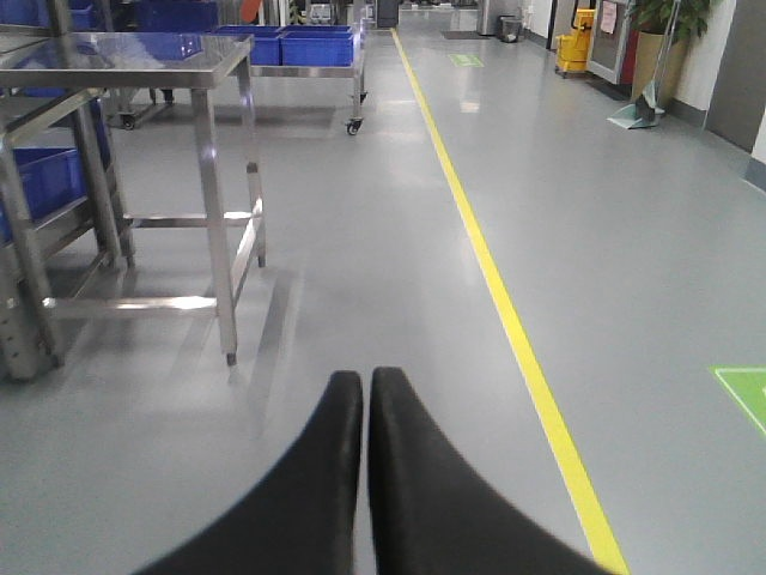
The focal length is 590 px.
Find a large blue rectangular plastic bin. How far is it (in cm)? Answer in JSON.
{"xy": [304, 48], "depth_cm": 349.2}
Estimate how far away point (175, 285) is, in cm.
201.7
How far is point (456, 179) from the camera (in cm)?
296.6
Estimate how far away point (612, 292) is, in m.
1.993
